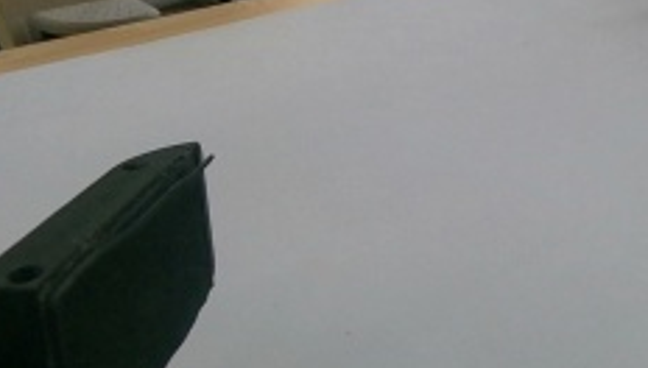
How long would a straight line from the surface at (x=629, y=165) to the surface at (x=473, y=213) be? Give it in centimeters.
It's about 7.5 cm.
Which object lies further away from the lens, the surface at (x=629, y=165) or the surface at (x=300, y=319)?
The surface at (x=629, y=165) is farther.
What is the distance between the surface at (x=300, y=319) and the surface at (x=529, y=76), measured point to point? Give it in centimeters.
About 19.1 cm.
